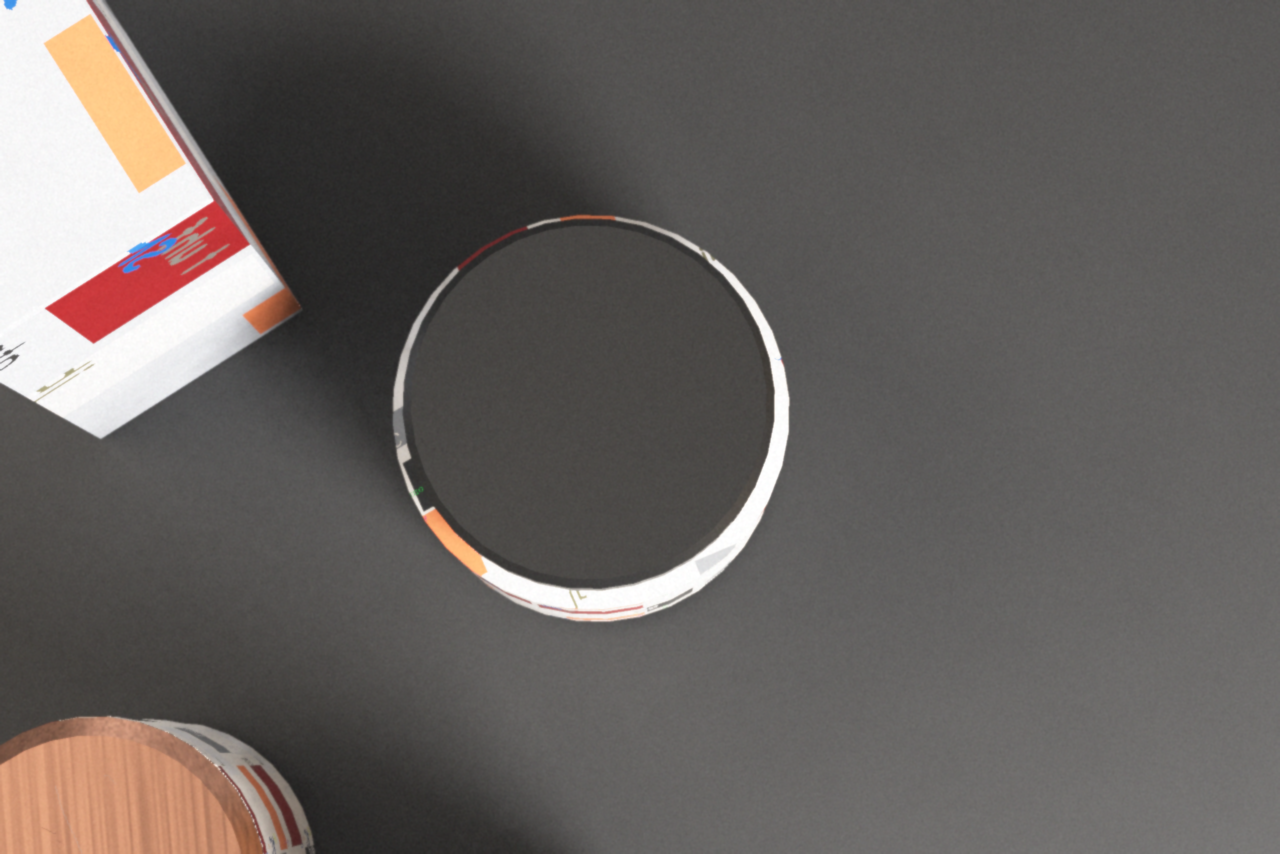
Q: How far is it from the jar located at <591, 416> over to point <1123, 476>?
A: Around 16.0 centimetres.
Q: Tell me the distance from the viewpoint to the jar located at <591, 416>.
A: That's 72.6 centimetres.
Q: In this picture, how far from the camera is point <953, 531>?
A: I'd estimate 81.8 centimetres.
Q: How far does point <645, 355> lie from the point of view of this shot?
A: 72.7 centimetres, roughly.
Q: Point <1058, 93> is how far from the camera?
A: The camera is 82.8 centimetres from point <1058, 93>.
